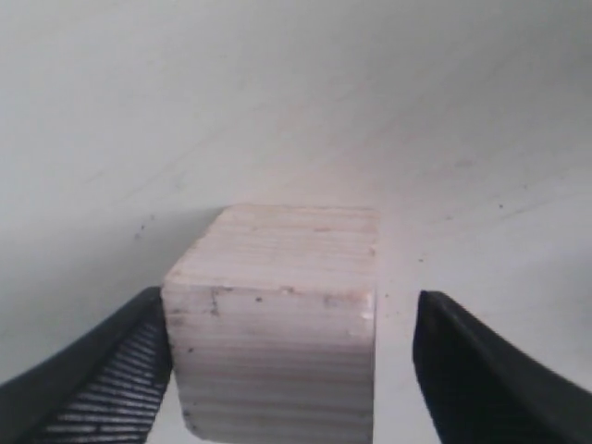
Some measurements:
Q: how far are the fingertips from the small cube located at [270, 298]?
0.025 m
